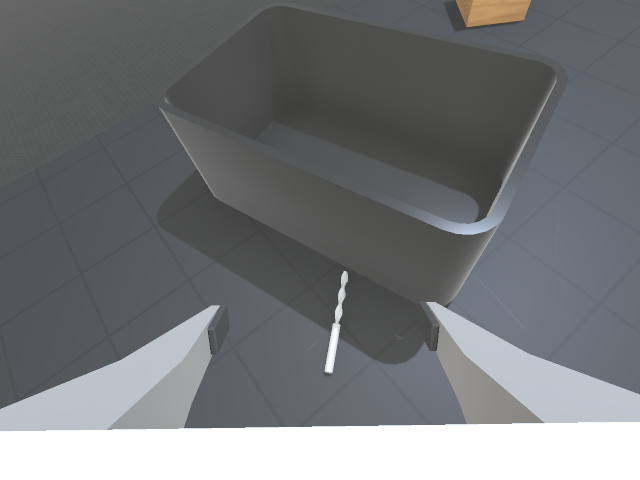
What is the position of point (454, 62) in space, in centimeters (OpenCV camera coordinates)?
(7.6, -10.0, 19.2)

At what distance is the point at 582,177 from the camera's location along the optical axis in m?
0.225

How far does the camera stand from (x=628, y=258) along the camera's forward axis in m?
0.194

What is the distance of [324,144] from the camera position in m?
0.263

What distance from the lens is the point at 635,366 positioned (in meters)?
0.166

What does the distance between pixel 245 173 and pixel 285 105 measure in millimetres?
128

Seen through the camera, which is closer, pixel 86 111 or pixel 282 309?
pixel 282 309

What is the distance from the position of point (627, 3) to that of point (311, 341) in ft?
1.363

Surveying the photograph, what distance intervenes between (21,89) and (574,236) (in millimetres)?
2647

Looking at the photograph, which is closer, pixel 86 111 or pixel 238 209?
pixel 238 209

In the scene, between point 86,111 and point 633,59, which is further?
point 86,111

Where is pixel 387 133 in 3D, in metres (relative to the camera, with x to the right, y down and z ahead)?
(0.052, -0.082, 0.262)

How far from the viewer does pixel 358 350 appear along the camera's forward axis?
0.185 meters

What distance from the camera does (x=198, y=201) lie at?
0.253 metres

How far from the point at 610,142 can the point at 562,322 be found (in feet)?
0.472

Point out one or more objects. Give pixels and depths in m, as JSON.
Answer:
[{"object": "bin", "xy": [369, 132], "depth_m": 0.264}]

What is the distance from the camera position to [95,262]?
0.236m

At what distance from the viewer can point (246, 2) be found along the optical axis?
2128mm
